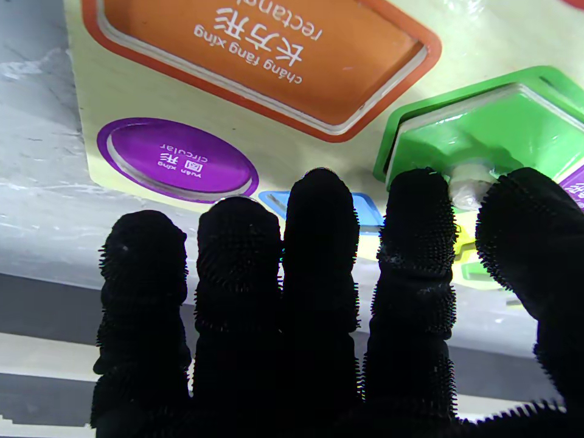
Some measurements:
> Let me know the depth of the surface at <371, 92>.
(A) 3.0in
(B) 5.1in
(A)
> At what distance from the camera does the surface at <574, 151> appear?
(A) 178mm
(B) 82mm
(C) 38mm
(B)
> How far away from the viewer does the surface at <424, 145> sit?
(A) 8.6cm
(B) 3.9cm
(A)
